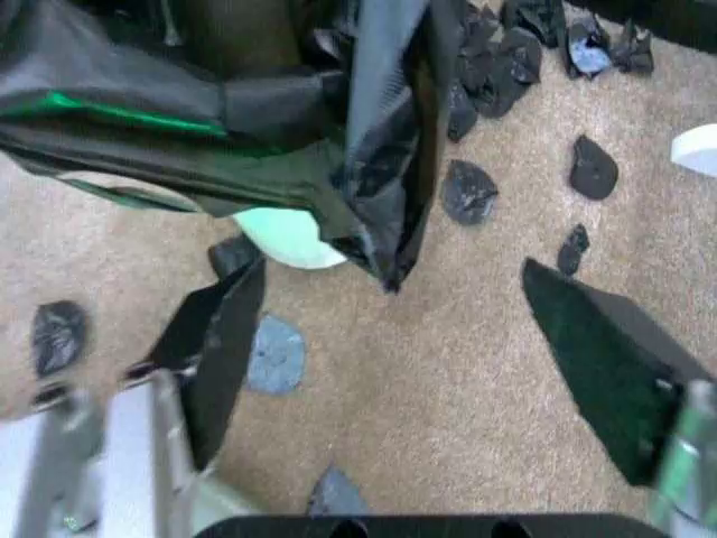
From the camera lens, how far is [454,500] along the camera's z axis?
0.357m

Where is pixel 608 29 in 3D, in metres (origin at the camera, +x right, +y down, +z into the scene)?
(0.340, -0.240, 0.478)

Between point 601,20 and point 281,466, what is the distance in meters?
0.580

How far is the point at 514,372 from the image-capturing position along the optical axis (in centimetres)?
38.7

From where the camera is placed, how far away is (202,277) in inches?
16.36

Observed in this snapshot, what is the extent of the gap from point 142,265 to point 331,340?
0.230 m

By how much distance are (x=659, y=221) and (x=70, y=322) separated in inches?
26.84

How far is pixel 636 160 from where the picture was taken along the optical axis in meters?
0.440

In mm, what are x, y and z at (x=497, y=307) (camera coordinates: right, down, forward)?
(161, 32, 403)

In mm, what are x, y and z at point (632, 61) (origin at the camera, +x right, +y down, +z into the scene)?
(359, -201, 462)

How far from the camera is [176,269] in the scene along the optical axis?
418 millimetres

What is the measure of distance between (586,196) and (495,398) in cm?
21.5

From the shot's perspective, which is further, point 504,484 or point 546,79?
point 546,79

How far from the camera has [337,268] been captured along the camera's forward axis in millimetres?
416

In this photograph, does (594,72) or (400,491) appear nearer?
(400,491)

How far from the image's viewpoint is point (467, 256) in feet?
1.366

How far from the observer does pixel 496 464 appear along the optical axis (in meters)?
0.365

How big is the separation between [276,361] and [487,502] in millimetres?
240

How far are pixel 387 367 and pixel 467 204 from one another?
0.171 metres

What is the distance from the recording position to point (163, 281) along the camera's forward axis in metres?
0.415
